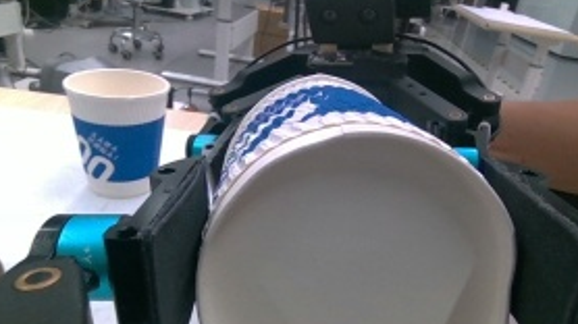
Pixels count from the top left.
Tell me whether the stool near (127, 36) has to head closer to the camera or farther from the camera to reach the cup near (119, 123). closer
Which way in the image, up or down, should the robot move the stool near (127, 36) to put it at the cup near (119, 123)? down
